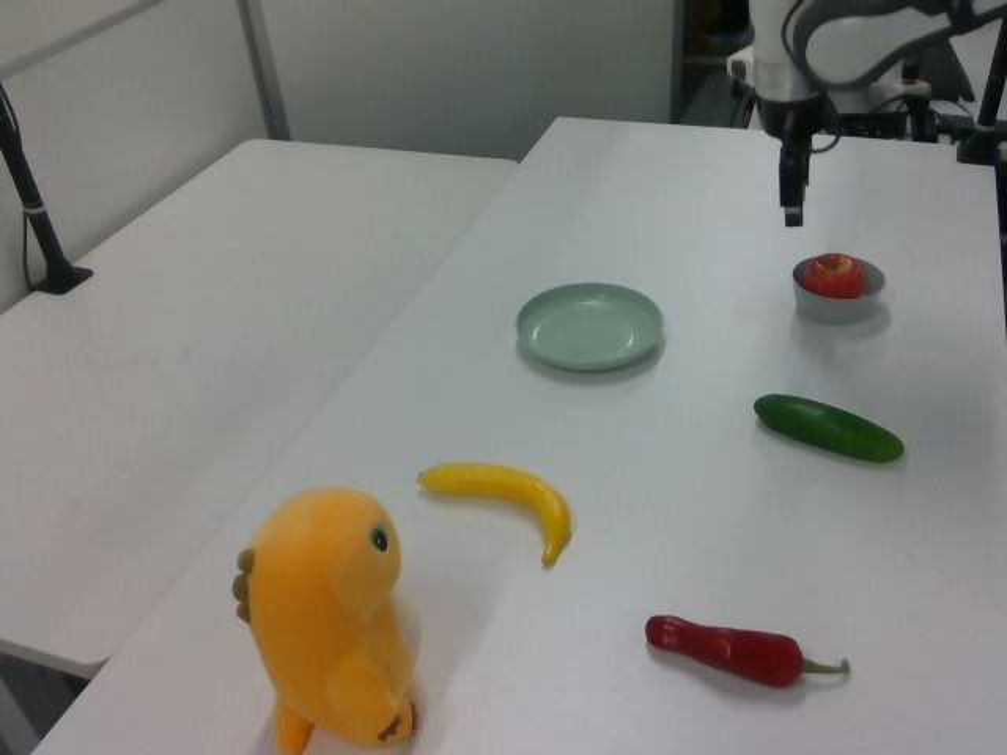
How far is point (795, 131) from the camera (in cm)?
113.5
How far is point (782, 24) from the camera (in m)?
1.045
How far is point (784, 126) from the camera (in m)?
1.135
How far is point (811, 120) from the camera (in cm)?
112.7
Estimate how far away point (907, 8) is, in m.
0.904
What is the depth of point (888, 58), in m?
0.940
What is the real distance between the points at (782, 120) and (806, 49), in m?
0.169
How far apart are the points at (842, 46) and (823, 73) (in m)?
0.034
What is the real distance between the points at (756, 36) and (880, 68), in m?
0.183
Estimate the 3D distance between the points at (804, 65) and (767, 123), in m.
0.171
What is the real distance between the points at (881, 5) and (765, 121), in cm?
24.9
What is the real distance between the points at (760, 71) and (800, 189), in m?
0.147
